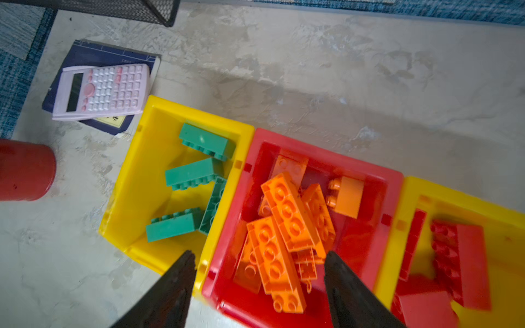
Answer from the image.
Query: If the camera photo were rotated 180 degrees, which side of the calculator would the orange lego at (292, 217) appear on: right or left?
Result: Left.
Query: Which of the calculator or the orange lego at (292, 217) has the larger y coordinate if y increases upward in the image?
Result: The calculator.
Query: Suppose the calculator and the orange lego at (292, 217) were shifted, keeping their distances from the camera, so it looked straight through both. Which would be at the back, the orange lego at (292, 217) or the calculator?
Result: The calculator.
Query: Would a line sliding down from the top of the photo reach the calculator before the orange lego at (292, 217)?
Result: Yes.
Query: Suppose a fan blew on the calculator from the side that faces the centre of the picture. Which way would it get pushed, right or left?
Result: Left.
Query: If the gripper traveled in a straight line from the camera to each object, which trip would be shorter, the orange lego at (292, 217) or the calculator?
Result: The orange lego.
